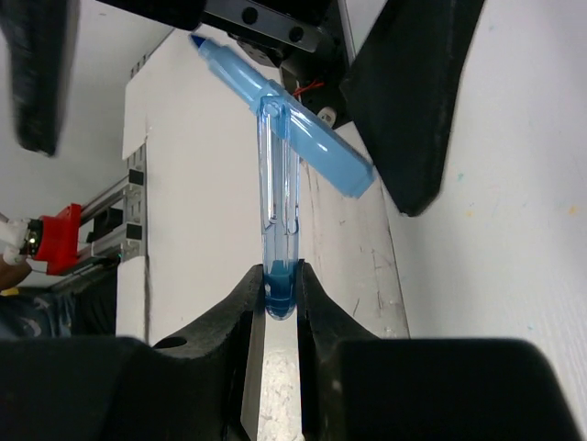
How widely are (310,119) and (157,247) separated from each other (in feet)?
1.91

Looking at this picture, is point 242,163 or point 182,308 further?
point 182,308

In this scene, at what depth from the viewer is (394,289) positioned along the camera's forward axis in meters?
0.34

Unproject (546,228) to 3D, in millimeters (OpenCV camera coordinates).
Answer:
(184, 4, 263)

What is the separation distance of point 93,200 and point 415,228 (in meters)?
0.71

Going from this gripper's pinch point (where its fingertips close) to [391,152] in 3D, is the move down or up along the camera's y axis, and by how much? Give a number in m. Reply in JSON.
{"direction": "up", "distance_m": 0.042}

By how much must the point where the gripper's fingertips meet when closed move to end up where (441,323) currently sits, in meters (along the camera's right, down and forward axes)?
(0.128, 0.066, 0.155)

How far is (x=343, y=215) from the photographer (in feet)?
1.26

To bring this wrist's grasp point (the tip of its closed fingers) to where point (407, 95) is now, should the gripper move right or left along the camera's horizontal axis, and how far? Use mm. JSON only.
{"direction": "right", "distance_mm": 40}

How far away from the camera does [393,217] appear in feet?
1.14

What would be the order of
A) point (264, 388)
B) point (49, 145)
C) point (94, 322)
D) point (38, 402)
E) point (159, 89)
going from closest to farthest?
point (38, 402) < point (49, 145) < point (264, 388) < point (159, 89) < point (94, 322)

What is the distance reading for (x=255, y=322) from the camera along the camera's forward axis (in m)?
0.10

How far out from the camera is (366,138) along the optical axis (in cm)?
13.0

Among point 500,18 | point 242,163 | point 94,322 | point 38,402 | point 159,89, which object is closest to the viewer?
point 38,402

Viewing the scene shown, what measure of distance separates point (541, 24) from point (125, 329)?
714 mm

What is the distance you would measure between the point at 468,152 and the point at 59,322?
0.99 m

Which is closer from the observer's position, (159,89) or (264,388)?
(264,388)

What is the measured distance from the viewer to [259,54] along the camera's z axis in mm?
376

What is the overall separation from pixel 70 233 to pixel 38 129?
2.793 feet

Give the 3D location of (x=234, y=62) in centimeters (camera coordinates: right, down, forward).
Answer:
(-2.1, -5.5, 12.3)

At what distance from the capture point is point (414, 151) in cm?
10.7

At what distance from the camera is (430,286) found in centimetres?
31.4

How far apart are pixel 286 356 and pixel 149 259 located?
1.170 ft

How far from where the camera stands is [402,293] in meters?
0.33

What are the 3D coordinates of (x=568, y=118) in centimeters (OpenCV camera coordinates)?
(20.1, -7.7, 26.4)

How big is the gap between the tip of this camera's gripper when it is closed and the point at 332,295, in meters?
0.24

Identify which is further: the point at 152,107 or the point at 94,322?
the point at 94,322
